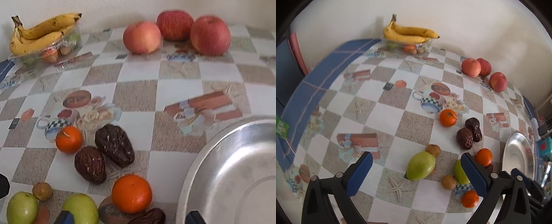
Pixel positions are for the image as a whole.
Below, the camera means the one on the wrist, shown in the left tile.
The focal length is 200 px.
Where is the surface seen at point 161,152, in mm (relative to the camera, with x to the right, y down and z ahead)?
(28, 47, 229)

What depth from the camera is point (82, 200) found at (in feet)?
0.559

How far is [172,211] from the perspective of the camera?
0.179 metres

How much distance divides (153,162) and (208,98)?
122mm

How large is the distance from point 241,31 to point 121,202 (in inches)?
17.76

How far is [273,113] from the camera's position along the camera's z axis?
0.765ft

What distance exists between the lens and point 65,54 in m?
0.462

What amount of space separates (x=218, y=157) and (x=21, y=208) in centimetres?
22.1

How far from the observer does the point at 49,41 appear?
0.415m

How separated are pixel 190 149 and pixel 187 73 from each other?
5.40 inches

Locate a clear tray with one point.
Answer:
(25,59)

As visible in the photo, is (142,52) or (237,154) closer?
(237,154)

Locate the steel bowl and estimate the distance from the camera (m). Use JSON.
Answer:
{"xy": [206, 167], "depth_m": 0.181}

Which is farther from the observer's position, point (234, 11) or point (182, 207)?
point (234, 11)

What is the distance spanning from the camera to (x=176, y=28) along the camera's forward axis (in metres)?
0.376

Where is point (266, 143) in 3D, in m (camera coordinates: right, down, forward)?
(0.155, 0.028, 0.201)

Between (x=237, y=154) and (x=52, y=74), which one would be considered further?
(x=52, y=74)

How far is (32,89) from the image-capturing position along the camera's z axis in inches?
15.04

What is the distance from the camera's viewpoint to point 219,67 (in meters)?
0.312
